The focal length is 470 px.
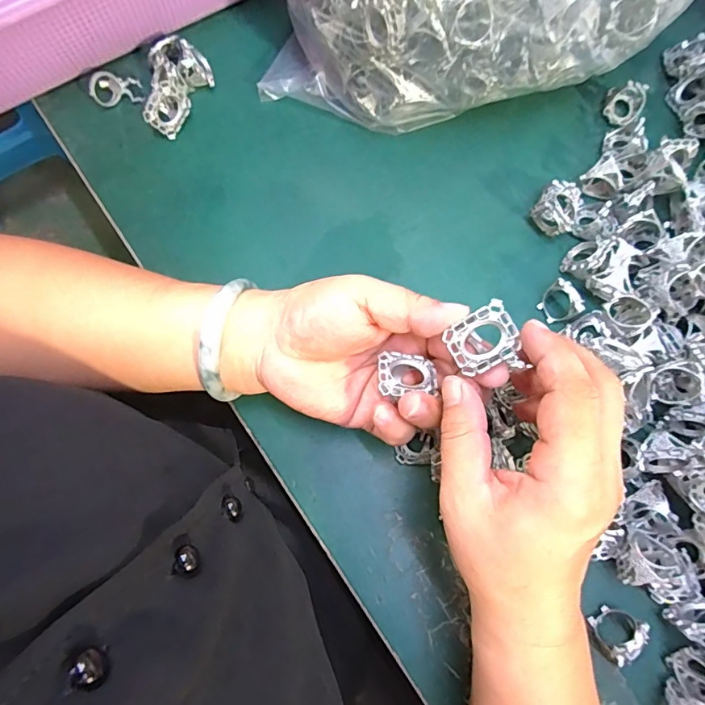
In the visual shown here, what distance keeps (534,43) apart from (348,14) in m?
0.113

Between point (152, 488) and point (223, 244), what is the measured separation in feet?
0.618

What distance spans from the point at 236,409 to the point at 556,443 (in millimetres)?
188

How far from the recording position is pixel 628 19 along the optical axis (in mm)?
289

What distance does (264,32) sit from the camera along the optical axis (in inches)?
14.64

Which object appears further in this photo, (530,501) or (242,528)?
(242,528)

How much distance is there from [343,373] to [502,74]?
22.0cm

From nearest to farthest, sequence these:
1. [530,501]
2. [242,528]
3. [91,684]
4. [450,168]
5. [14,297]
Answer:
[91,684] → [530,501] → [242,528] → [14,297] → [450,168]

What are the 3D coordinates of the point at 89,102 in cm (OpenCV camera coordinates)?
(-19.9, -19.0, 35.6)

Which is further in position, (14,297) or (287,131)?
(287,131)

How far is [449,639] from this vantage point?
10.25 inches

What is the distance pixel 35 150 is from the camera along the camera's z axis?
1.016 m

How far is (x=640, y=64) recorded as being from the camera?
364 millimetres

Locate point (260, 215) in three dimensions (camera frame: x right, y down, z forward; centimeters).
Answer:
(-6.5, -9.6, 33.1)

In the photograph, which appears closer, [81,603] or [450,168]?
[81,603]

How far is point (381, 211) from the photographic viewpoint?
0.330 meters

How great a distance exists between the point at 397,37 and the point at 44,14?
0.214 meters

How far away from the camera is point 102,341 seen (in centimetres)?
24.1

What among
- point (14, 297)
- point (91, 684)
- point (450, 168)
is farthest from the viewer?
point (450, 168)

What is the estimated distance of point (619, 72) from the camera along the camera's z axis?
36.4cm

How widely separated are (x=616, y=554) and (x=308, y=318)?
21.9 cm

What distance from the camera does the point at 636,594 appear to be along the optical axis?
0.267m

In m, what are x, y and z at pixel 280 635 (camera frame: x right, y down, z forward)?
(-0.030, 0.117, 0.195)
